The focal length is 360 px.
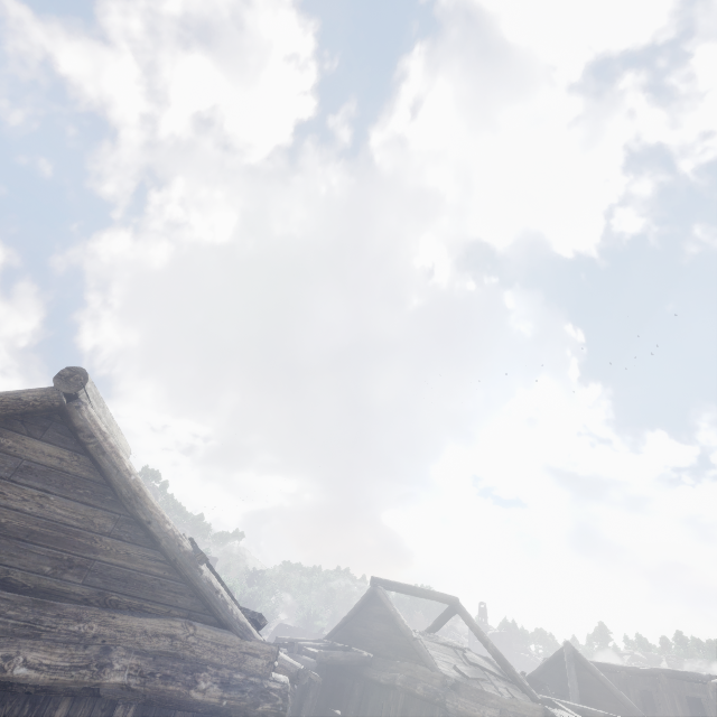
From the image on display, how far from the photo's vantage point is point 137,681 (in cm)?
449

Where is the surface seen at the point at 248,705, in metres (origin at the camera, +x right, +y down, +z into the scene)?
(-1.52, 4.76, 4.92)

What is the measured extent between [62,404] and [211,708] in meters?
4.72

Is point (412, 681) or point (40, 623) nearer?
point (40, 623)

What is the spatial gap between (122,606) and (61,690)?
2.99 feet

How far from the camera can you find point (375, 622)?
52.2 feet

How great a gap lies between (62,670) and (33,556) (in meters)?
1.43

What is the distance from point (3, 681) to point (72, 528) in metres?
1.61

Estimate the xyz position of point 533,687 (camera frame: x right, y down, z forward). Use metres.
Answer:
(9.65, 18.10, 19.73)

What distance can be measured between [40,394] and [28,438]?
640 mm

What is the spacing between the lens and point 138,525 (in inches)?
212

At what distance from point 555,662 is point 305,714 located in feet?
55.1

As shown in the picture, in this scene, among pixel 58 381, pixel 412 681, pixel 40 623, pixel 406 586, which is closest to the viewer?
pixel 40 623

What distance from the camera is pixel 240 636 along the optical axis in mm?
5367

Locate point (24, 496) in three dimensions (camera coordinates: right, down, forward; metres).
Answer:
(-4.61, 1.91, 4.95)

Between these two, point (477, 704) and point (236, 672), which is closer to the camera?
point (236, 672)

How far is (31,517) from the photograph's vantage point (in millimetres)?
4902

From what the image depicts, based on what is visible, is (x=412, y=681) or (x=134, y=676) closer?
(x=134, y=676)

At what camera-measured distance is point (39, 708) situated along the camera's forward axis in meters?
4.11

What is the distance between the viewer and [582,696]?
19.7 metres

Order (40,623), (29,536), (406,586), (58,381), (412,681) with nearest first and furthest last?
1. (40,623)
2. (29,536)
3. (58,381)
4. (412,681)
5. (406,586)

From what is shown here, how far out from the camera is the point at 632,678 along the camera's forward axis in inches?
863

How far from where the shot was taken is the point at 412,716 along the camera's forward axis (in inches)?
478
